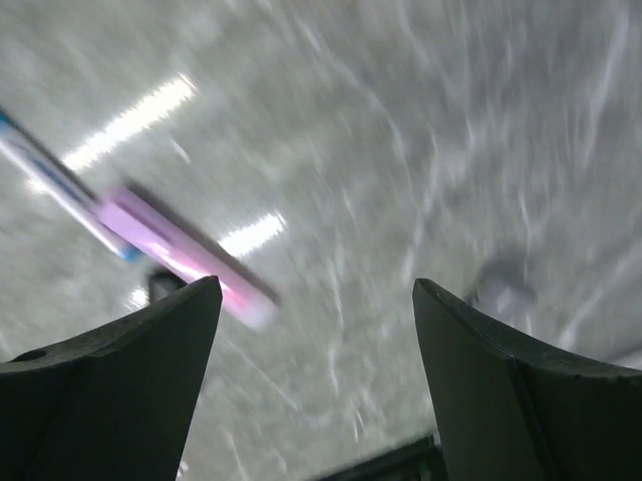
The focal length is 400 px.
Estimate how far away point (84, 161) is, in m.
0.213
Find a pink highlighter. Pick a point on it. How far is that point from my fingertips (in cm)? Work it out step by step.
Where the fingertips would meet: at (314, 287), depth ≈ 14.9 cm
Pink highlighter: at (123, 212), depth ≈ 21.7 cm
Ahead = object depth - fingertip depth = 21.7 - 14.9 = 6.8 cm
Right of the fingertips ≈ -10.8 cm
Down from the fingertips ≈ -3.3 cm
Distance = √(ahead² + right² + down²) = √(6.8² + (-10.8)² + (-3.3)²) = 13.2 cm
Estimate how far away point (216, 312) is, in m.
0.146
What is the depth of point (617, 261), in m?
0.253
